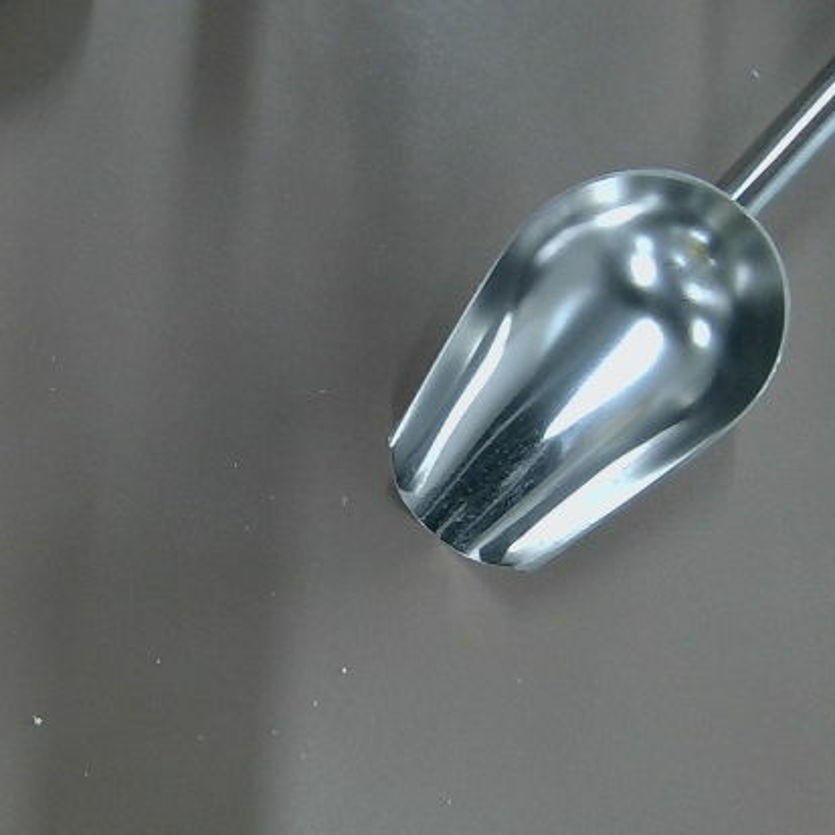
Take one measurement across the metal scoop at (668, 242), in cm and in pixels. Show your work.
Real span ≈ 8.2 cm
Opposite edges: (602, 176), (779, 353)
Span in the image = √((779 − 602)² + (353 − 176)²) = 250 px
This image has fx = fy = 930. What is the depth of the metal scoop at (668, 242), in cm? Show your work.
Depth = focal length × real span / span in the image = 930 × 8.2 / 250 = 30.5 cm
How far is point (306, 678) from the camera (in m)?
0.348
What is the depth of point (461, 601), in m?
0.346
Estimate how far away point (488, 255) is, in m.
0.353
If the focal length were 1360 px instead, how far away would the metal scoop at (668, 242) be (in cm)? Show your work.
Depth = focal length × real span / span in the image = 1360 × 8.2 / 250 = 44.6 cm
